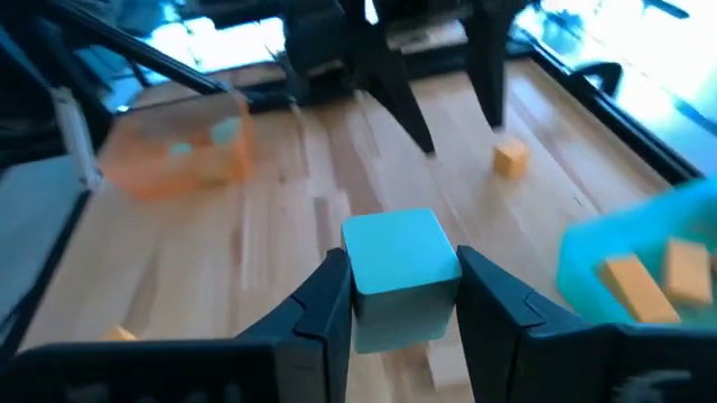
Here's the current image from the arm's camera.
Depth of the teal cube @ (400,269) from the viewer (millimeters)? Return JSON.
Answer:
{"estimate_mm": 92}
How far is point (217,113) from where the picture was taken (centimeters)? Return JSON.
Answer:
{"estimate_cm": 54.4}
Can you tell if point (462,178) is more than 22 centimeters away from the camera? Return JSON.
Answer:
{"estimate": true}
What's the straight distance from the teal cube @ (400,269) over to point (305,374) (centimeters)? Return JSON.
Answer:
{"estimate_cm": 4.2}
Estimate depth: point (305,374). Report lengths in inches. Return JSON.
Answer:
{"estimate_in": 2.2}
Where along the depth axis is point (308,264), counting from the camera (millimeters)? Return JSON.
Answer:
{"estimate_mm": 396}
